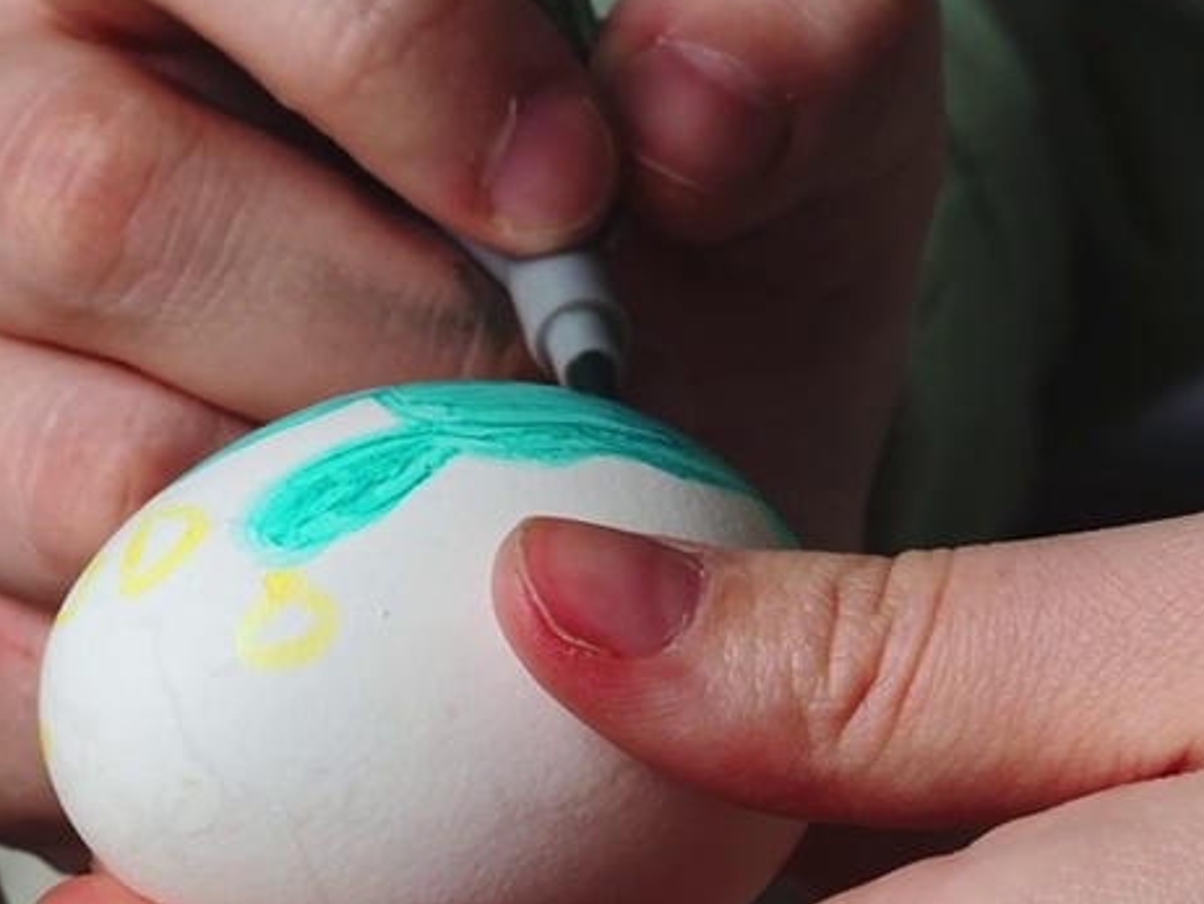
How much distance separates the camera from the egg with blue flower pattern near 394,704? Answer: 33.9 centimeters
